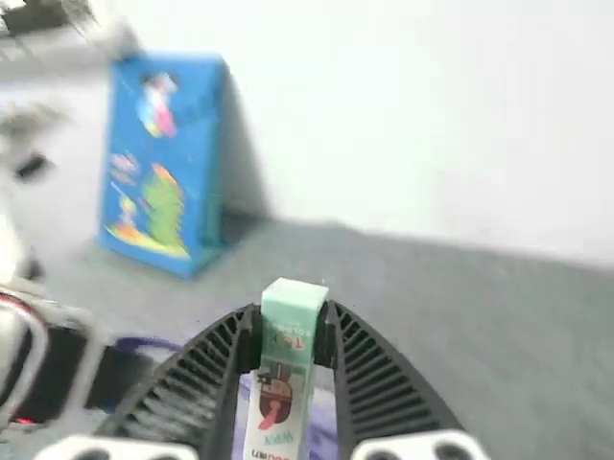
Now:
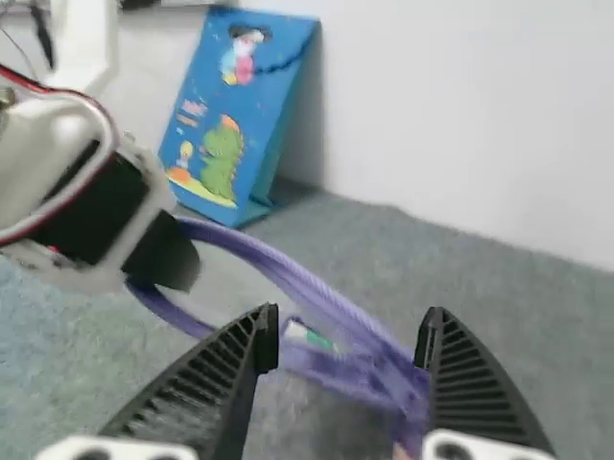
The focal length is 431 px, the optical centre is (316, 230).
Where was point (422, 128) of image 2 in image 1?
[346, 151]
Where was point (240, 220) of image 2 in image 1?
[195, 266]
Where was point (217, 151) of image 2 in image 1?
[157, 203]
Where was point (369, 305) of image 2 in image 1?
hidden
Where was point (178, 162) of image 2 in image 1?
[122, 217]
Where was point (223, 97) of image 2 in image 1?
[150, 147]
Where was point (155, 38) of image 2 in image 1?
[72, 94]
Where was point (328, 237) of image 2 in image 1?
[280, 267]
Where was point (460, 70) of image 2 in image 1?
[368, 97]
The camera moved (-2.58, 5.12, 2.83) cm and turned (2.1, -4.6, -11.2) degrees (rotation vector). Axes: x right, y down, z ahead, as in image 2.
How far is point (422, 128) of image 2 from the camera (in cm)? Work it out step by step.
In image 1: (346, 151)
Lens distortion: small
Without the rotation = (346, 151) rotated by (-2.1, 4.6, 11.2) degrees = (394, 177)
Disparity in y = 177 - 128 = 49 px
Pixels from centre = 177 - 230 = -53 px
Depth = (focal length * move down - pixels from centre * move ahead) / disparity = (431 * 5.12 - (-53) * 2.83) / 49 = (2206.72 - (-149.99)) / 49 = 2356.71 / 49 = 48.1 cm
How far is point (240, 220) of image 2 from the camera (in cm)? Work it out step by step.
In image 1: (195, 266)
Lens distortion: small
Without the rotation = (195, 266) rotated by (-2.1, 4.6, 11.2) degrees = (225, 261)
Disparity in y = 261 - 220 = 41 px
Pixels from centre = 261 - 230 = 31 px
Depth = (focal length * move down - pixels from centre * move ahead) / disparity = (431 * 5.12 - 31 * 2.83) / 41 = (2206.72 - 87.73) / 41 = 2118.99 / 41 = 51.7 cm
